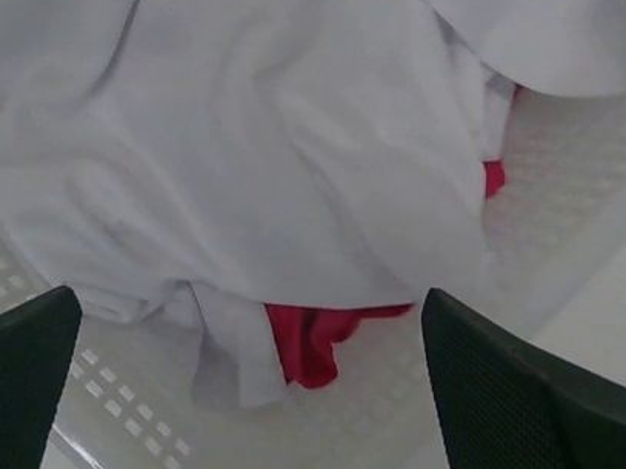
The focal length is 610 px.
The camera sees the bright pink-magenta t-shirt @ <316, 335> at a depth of 10 in.
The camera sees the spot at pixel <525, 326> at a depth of 9 in.
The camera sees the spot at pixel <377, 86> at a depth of 10 in.
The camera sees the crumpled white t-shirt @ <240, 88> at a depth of 9 in.
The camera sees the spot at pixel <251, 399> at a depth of 10 in.
